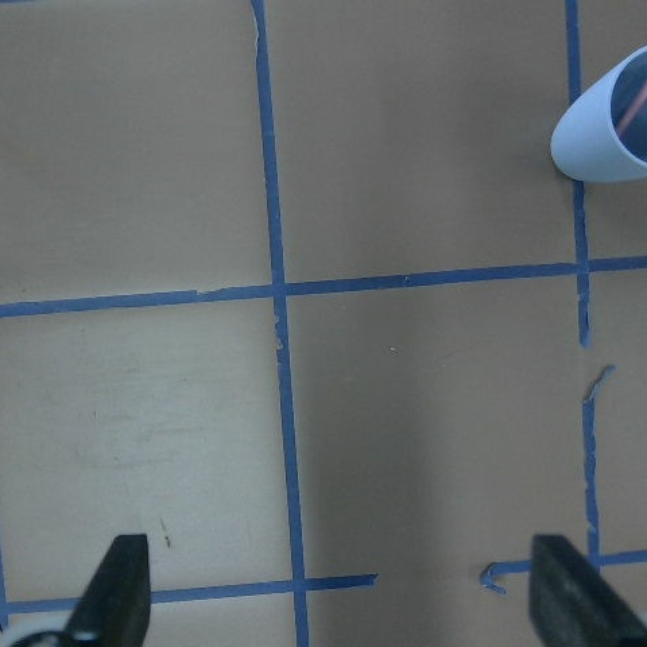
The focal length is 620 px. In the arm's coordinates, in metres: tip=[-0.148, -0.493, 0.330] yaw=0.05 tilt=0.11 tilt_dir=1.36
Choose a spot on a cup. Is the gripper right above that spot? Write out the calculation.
Cup: pixel (634, 123)
Spot straight below the gripper: (294, 393)
Gap right in the image ~ 0.255 m
Gap up in the image ~ 0.199 m
Image right, in the arm's axes = (cos(yaw), sin(yaw)) = (cos(0.05), sin(0.05)) = (0.999, 0.050)
Image up, in the arm's axes = (-sin(yaw), cos(yaw)) = (-0.050, 0.999)
Move = gap right * image right + gap up * image up = 0.255 * (0.999, 0.050) + 0.199 * (-0.050, 0.999) = (0.245, 0.212) m
New position = tip + move = (-0.148, -0.493) + (0.245, 0.212) = (0.097, -0.281) m
Distance to move = sqrt(0.245**2 + 0.212**2) = 0.324 m
Lined up (within 0.02 m)? 0.324 >= 0.02, so no
